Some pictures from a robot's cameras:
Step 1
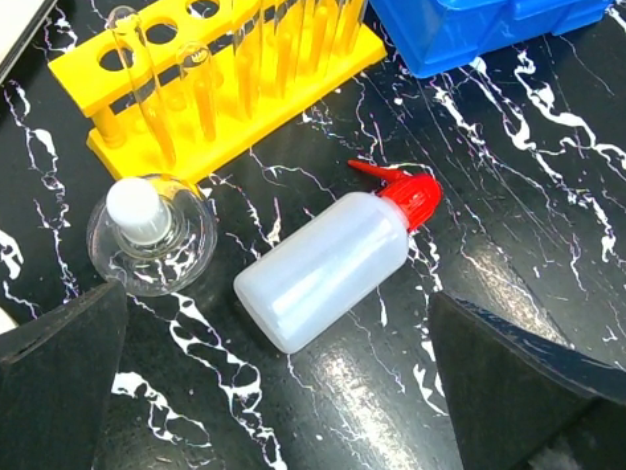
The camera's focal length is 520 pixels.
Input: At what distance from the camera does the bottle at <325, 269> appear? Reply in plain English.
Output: Roughly 306 mm from the viewpoint.
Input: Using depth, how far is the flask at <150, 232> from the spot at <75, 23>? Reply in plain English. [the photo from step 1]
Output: Best guess: 243 mm.
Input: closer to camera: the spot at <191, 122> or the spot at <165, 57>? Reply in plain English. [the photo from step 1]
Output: Closer: the spot at <165, 57>
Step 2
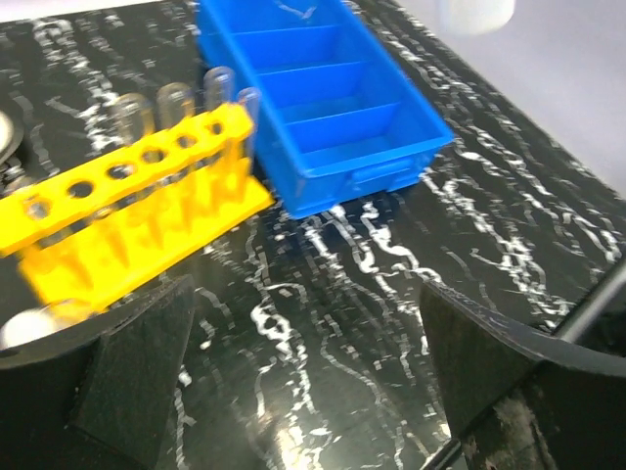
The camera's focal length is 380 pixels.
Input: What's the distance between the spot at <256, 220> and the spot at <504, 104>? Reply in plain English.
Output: I get 496 mm.
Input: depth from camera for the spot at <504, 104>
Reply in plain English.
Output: Approximately 647 mm.
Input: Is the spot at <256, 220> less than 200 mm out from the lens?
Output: no
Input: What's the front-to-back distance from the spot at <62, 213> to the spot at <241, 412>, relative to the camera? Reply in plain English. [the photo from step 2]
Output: By about 42 mm.
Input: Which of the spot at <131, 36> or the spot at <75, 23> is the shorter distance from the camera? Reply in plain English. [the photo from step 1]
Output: the spot at <131, 36>
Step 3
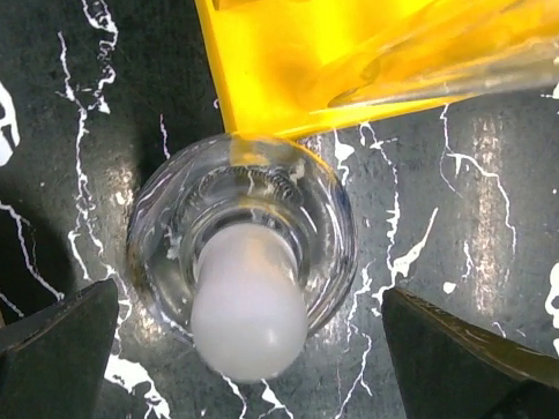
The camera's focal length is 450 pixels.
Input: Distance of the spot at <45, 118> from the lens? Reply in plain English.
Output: About 178 mm.
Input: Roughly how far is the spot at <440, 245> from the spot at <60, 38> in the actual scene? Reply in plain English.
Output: approx 182 mm
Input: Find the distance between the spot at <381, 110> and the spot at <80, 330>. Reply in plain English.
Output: That's roughly 143 mm.
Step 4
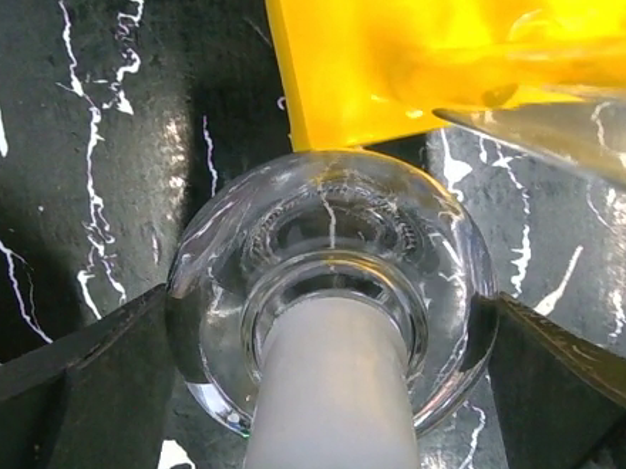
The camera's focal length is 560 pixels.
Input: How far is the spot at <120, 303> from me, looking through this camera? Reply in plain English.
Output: 181 mm, roughly.
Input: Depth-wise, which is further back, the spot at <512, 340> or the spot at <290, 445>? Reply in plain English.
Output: The spot at <512, 340>, it's more distant.
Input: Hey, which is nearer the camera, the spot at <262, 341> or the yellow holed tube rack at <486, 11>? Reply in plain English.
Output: The spot at <262, 341> is closest.
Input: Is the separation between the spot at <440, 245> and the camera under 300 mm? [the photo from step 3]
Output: yes
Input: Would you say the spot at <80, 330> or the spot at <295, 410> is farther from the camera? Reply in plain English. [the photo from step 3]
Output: the spot at <295, 410>
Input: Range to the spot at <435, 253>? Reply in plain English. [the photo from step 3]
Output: About 209 mm from the camera.
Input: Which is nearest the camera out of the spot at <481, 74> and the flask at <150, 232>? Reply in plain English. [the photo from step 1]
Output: The flask at <150, 232>, I think.
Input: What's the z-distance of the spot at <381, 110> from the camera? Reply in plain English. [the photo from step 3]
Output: Looks like 191 mm.
